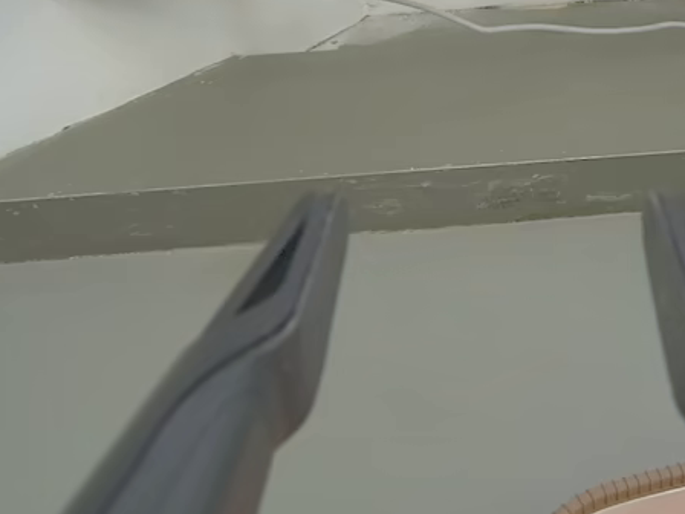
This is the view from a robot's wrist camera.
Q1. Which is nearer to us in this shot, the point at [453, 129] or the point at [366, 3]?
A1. The point at [453, 129].

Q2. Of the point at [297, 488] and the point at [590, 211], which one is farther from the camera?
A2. The point at [590, 211].

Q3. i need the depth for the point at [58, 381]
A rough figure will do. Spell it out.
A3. Six hundred seventy-one millimetres.

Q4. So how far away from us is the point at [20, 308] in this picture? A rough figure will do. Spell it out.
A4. Seven hundred thirty-seven millimetres.

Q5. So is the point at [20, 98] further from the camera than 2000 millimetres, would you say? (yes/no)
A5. No.

